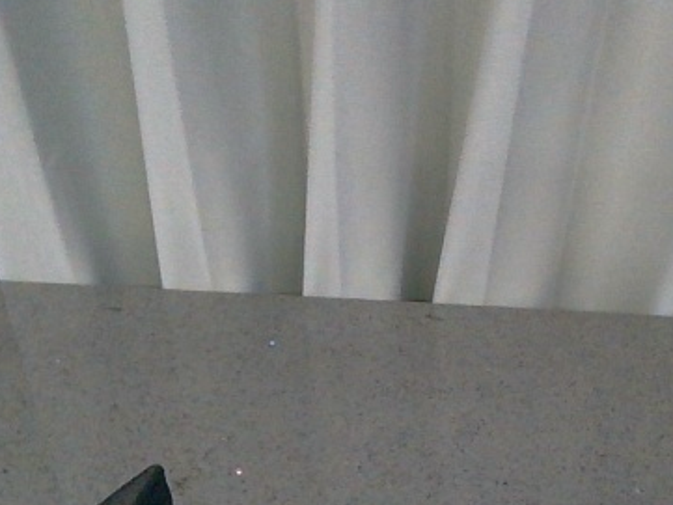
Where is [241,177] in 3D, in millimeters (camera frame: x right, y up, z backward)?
(-80, 63, -662)

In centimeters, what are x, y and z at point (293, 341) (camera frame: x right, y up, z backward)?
(-3.5, -7.6, -62.8)

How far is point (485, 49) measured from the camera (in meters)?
0.559

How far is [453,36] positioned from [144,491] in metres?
0.550

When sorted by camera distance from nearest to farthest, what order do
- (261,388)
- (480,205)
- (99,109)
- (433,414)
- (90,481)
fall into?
(90,481) → (433,414) → (261,388) → (480,205) → (99,109)

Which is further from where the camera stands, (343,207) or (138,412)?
(343,207)

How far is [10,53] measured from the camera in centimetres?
60.9

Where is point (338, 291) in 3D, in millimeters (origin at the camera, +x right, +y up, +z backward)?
(3, -37, -685)

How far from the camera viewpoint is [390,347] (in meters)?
0.615

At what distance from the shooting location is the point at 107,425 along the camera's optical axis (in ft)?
1.736

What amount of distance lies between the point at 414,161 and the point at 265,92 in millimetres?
135

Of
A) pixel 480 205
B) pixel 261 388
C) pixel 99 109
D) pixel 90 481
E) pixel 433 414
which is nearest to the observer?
pixel 90 481

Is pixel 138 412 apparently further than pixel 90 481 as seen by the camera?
Yes

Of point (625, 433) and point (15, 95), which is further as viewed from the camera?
point (15, 95)

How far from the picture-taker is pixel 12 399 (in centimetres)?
56.2

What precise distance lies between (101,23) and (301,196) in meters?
0.208

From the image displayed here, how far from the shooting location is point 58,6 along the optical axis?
2.023 feet

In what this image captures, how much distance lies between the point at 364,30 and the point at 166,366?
0.976 ft

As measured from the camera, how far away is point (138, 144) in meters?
0.666

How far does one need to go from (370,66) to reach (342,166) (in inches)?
3.30

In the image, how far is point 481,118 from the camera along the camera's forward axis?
581 millimetres

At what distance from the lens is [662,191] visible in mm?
608

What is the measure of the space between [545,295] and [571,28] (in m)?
0.233
